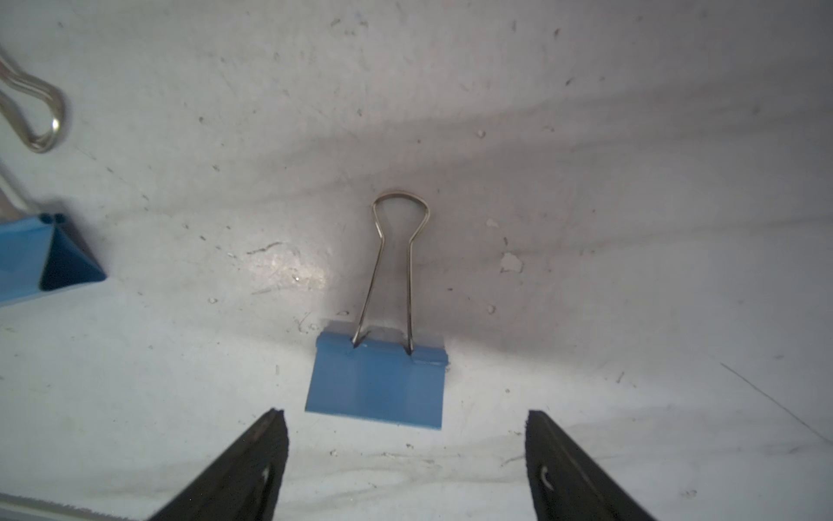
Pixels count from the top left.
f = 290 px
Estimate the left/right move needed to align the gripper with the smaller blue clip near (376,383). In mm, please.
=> left 12 mm
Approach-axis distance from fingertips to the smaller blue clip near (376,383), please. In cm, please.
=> about 1.6 cm
